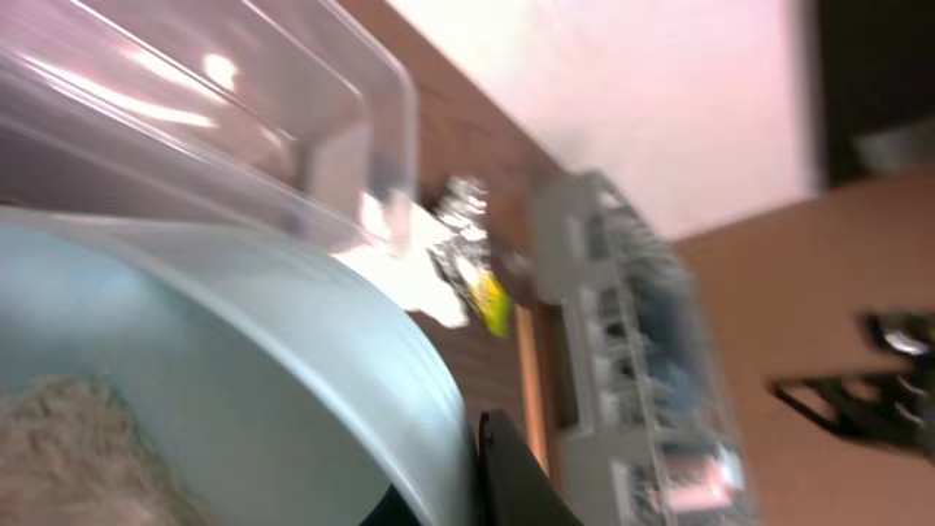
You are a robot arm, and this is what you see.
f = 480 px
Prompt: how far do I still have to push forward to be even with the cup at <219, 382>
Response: 1.9 cm.

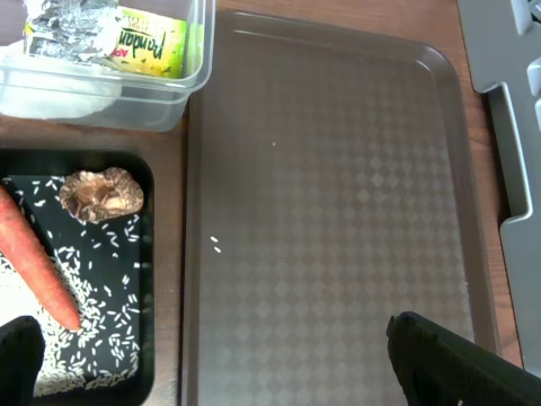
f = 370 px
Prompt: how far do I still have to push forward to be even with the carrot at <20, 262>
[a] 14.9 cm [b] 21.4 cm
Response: a

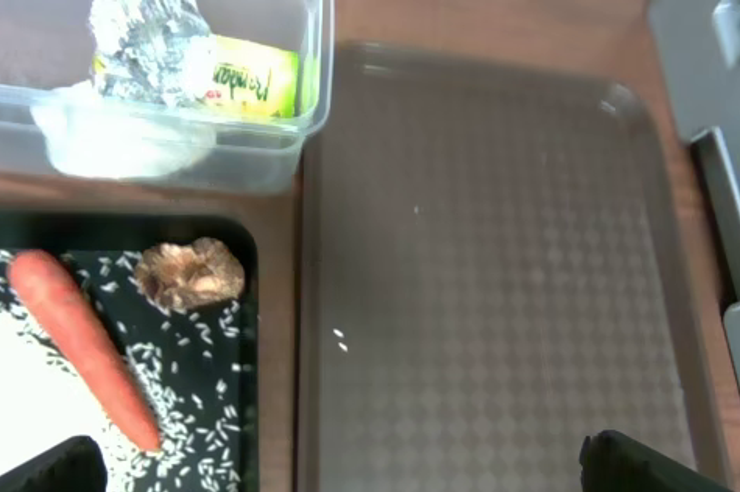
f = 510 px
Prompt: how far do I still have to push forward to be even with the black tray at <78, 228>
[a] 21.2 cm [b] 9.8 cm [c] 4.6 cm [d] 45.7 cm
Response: a

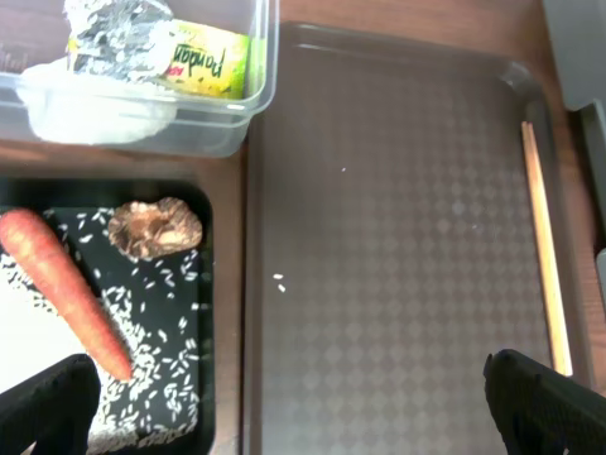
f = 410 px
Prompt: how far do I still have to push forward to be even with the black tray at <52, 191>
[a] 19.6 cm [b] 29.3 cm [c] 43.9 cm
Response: a

